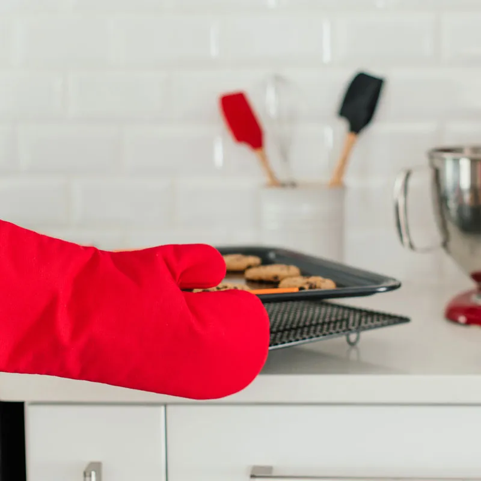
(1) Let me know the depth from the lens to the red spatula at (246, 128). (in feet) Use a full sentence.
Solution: The estimated depth of the red spatula at (246, 128) from the camera is 5 ft.
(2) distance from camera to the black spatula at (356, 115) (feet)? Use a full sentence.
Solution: The black spatula at (356, 115) is at a depth of 5 ft.
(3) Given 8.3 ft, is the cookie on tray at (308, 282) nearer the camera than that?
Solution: Yes
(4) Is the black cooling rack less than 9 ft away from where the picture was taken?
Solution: Yes
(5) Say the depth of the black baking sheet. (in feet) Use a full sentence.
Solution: The black baking sheet appears at a camera distance of 5 ft.
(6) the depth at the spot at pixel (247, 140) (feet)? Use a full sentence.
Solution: The spot at pixel (247, 140) lies at roughly 5 ft from the camera.
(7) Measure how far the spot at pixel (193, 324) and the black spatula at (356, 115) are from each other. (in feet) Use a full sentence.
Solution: From the spot at pixel (193, 324) to the black spatula at (356, 115) it is 2 ft.
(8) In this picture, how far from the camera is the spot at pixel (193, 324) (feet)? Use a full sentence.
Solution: The spot at pixel (193, 324) appears at a camera distance of 4 ft.
